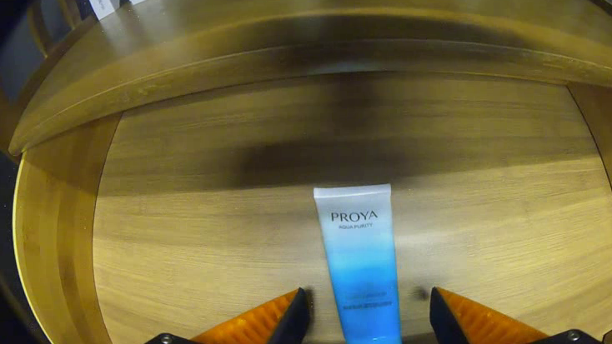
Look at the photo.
Point (x=498, y=267) has a depth from the camera of 0.14 m.
Looking through the camera, point (x=559, y=286) is about 0.12 m away.
Of point (x=497, y=157) and point (x=210, y=133), the one farther from the camera is point (x=210, y=133).
The z-distance from the camera to point (x=571, y=135) is 0.15 m.
